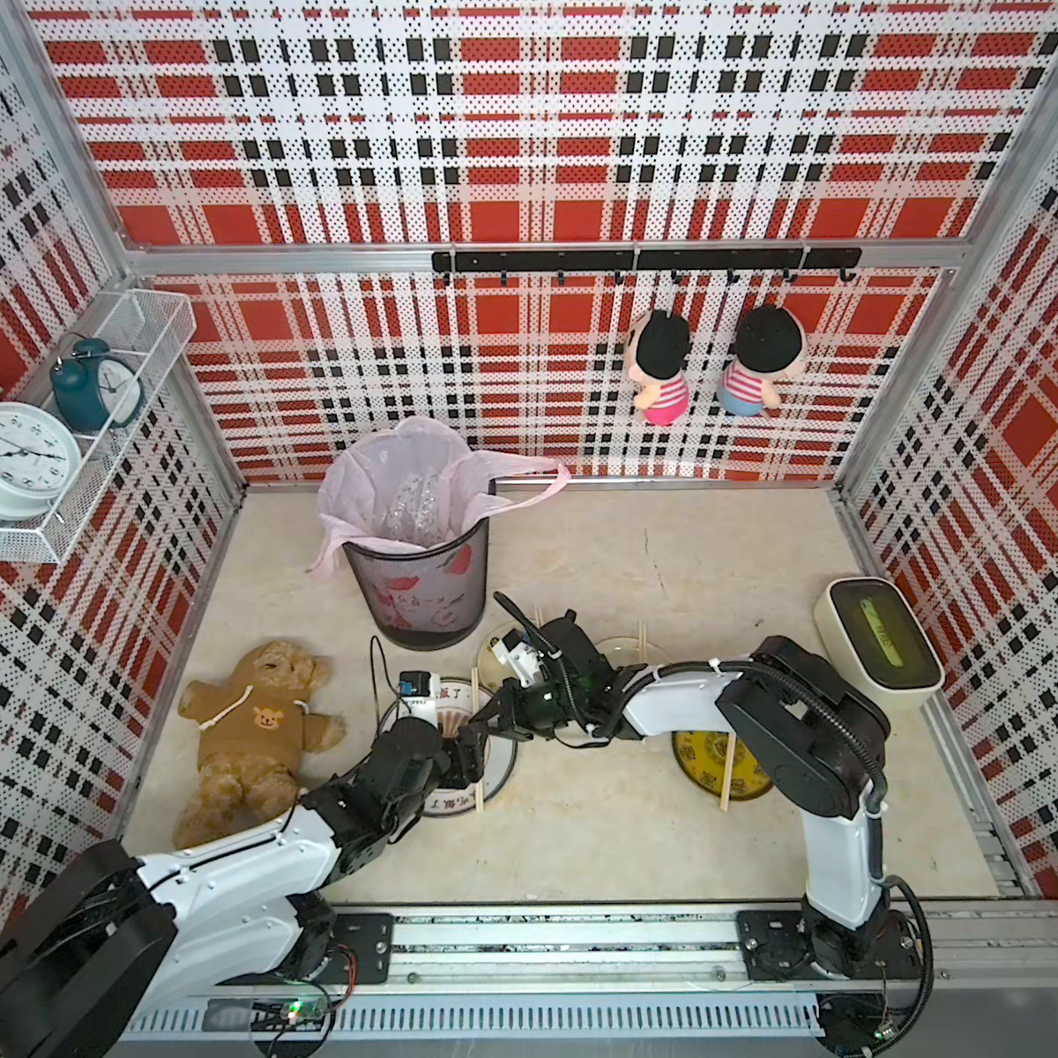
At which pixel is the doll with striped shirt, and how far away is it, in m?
(747, 387), 1.006 m
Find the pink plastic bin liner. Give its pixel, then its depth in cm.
(409, 486), 98.2 cm
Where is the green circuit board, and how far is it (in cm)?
(308, 1013), 70.3 cm
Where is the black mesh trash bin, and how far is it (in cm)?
(434, 598), 89.3 cm
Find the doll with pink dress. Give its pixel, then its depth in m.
(659, 380), 0.988 m
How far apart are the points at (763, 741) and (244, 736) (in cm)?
66.1
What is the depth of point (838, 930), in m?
0.64
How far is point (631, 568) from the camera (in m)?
1.12
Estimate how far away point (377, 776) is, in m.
0.65
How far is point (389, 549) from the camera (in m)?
0.80
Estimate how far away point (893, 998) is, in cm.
72.6
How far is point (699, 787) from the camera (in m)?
0.86
